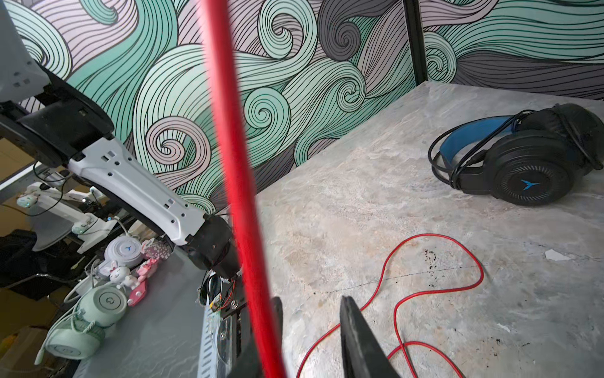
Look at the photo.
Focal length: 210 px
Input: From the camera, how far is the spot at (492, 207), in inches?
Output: 13.5 inches
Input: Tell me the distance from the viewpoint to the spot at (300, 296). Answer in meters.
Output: 0.388 meters
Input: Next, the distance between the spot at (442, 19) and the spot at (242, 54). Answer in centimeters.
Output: 57.3 centimeters
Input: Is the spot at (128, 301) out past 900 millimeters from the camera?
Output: No
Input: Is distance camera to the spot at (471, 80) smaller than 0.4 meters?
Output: No
